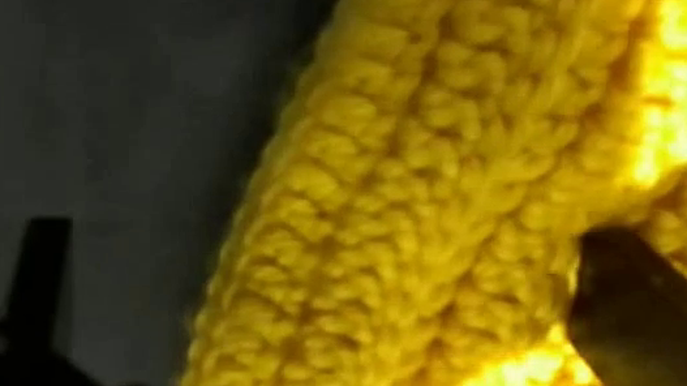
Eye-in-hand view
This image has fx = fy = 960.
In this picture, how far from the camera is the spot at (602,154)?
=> Roughly 154 mm.
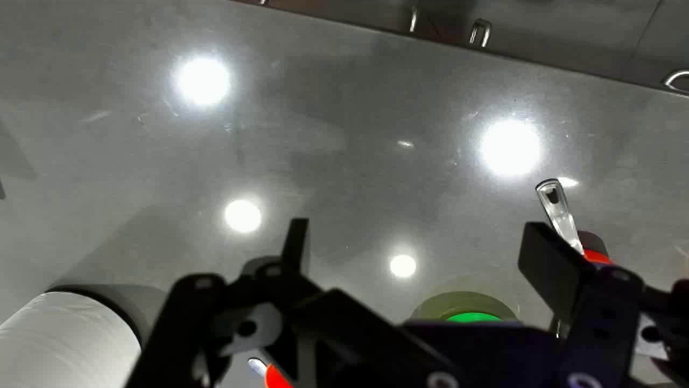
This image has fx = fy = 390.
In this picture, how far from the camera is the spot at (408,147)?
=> Roughly 361 mm.
